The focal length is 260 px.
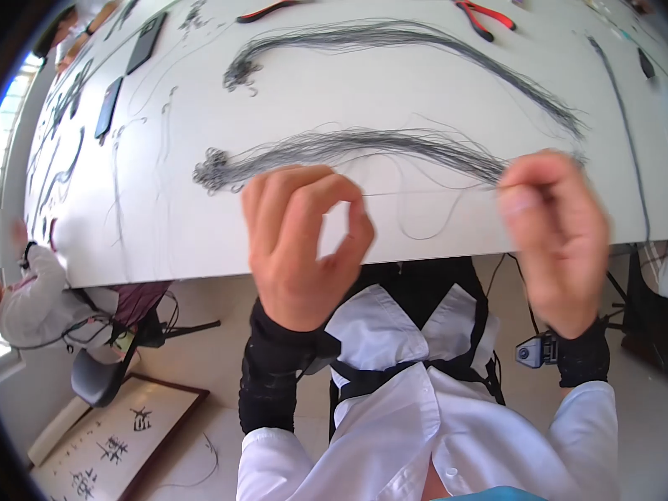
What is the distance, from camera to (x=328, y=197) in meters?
0.13

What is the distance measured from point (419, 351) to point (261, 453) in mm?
274

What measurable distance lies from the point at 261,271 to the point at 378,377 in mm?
324

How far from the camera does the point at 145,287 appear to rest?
2.292ft

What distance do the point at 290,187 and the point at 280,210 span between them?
1.3cm

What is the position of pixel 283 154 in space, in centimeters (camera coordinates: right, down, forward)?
(-5.5, -10.2, 25.6)

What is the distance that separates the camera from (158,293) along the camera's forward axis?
73.0 cm

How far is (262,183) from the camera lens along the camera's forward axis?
14.0cm

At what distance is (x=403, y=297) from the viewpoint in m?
0.44

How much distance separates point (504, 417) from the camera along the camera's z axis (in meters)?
0.21

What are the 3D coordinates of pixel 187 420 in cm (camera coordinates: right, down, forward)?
(-79.2, 84.9, 94.4)

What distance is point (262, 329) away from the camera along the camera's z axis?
20.2 cm

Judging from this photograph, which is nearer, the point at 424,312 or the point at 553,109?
the point at 553,109

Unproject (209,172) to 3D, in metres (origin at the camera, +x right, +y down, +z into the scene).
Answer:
(-0.149, -0.093, 0.270)

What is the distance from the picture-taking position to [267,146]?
0.26 metres

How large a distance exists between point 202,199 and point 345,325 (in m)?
0.31

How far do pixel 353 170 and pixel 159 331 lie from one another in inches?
36.00

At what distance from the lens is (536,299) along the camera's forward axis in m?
0.11

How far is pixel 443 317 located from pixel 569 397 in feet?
0.85
